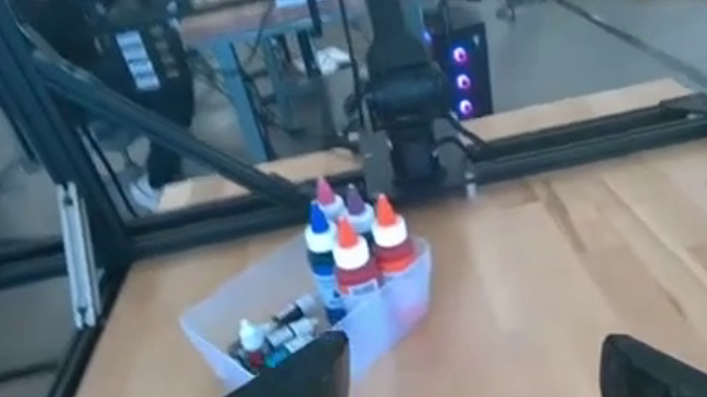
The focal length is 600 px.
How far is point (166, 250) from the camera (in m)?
0.70
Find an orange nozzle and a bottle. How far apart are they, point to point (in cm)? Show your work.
Orange nozzle: at (388, 217), depth ≈ 47.7 cm
Bottle: at (359, 278), depth ≈ 47.0 cm
Offset in the image plane ≈ 5.3 cm
Depth offset = 47.7 - 47.0 = 0.7 cm
Total distance = sqrt(offset in the image plane^2 + depth offset^2) = sqrt(5.3^2 + 0.7^2) = 5.3 cm
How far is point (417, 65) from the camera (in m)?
0.62
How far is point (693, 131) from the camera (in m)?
0.71
